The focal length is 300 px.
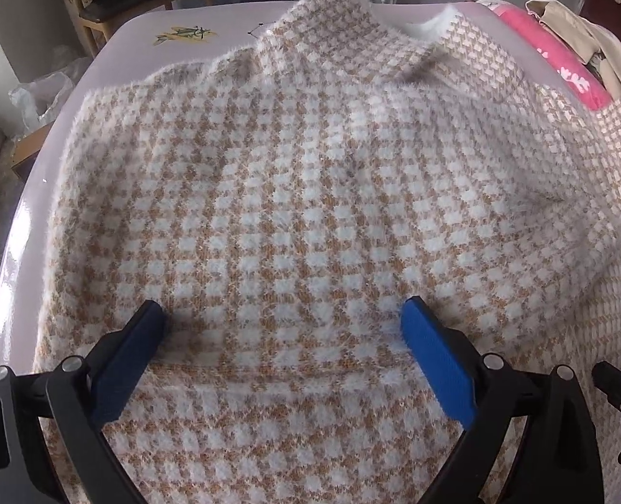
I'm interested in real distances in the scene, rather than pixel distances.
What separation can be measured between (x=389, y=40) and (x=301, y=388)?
0.254 meters

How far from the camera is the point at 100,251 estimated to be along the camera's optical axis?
0.108 meters

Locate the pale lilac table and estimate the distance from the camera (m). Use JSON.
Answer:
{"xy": [121, 54], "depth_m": 0.208}

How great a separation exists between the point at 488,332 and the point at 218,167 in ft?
0.473

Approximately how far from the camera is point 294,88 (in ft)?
0.529

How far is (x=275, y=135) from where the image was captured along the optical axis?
0.144 m

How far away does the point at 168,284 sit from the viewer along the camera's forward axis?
4.40 inches

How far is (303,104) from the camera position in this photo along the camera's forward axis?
15.4cm

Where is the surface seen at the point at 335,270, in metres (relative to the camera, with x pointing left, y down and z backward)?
(-0.010, 0.007, -0.118)

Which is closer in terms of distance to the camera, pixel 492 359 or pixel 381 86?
pixel 492 359

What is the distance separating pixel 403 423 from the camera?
9.8 centimetres

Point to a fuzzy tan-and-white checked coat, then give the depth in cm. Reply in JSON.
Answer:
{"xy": [305, 203], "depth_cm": 12.8}

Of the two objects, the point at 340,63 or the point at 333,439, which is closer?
the point at 333,439

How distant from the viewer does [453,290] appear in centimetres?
11.3

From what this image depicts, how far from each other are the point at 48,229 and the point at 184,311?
8.7 centimetres

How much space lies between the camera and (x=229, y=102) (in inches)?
5.83

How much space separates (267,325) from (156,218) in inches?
2.75

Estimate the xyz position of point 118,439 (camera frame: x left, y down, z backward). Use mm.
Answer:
(76, 82, -86)

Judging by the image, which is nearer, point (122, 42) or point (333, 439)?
point (333, 439)
